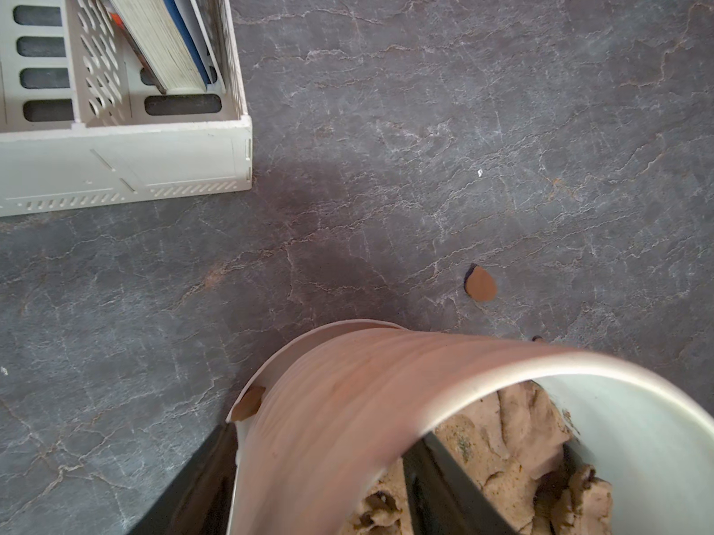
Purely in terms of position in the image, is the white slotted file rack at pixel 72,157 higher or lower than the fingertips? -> higher
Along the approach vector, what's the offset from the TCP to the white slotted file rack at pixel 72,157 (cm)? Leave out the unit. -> 10.5
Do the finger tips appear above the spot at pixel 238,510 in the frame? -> yes
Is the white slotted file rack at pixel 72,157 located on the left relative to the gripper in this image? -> yes
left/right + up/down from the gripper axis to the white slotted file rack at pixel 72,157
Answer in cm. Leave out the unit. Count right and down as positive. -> [-13.2, -6.4]
